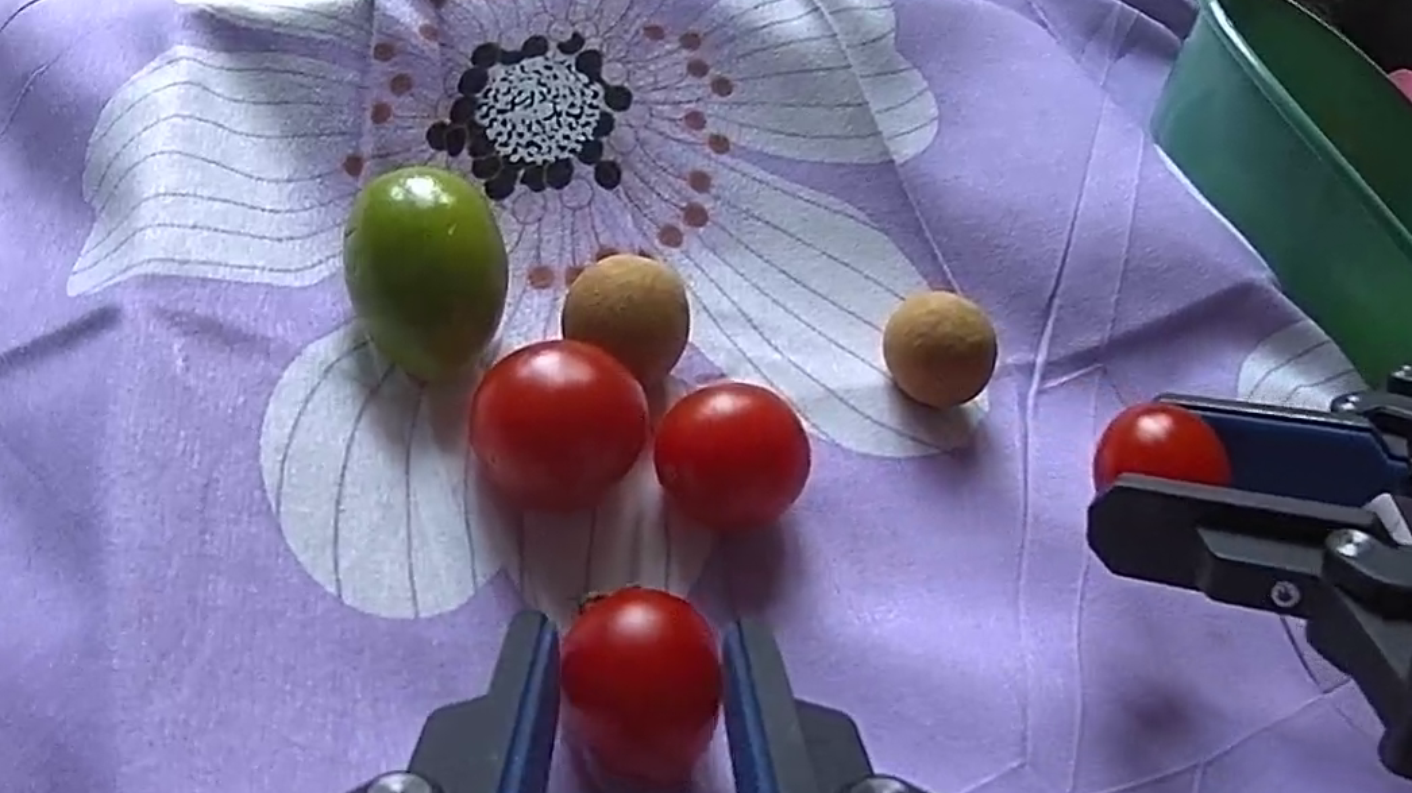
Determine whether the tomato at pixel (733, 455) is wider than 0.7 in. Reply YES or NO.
YES
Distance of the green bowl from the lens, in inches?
6.6 in
